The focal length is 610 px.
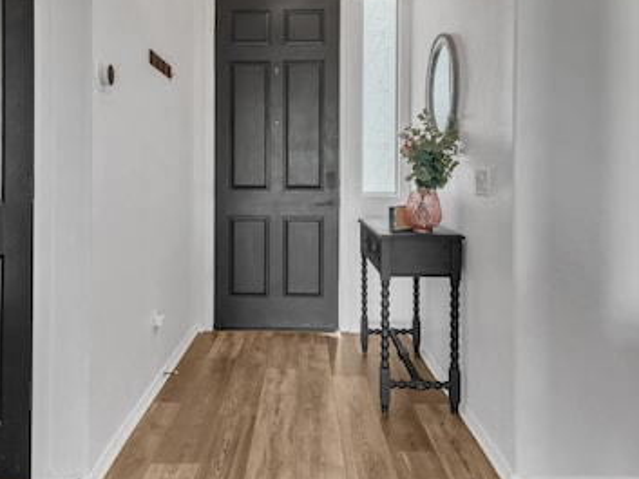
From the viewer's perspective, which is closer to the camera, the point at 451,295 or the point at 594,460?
the point at 594,460

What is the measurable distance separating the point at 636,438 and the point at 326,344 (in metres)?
2.21

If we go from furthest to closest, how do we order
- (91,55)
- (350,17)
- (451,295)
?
(350,17), (451,295), (91,55)

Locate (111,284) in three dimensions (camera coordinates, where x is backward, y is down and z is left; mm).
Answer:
(-2431, 179, 840)

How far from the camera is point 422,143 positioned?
298 cm

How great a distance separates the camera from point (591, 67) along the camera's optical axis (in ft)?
7.11

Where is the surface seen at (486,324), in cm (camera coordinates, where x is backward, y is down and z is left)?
(-264, 35, -70)

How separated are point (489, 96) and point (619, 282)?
34.9 inches

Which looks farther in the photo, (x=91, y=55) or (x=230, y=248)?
(x=230, y=248)

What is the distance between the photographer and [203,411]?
9.77 ft

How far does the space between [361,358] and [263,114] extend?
1.88 m

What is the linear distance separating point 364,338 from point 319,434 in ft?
4.52

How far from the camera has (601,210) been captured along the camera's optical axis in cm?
221

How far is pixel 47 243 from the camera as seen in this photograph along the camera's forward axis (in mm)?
2154

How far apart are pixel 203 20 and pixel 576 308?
3282 millimetres

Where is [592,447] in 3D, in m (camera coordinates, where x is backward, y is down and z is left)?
(-2.29, 0.74, -0.98)

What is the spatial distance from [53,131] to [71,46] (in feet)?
1.02

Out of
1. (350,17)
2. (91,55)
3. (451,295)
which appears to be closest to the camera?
(91,55)

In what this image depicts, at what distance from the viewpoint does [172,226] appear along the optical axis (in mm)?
3747

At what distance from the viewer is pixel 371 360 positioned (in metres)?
3.84

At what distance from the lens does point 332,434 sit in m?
2.72

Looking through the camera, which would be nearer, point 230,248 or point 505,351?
point 505,351

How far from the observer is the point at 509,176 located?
2.29m
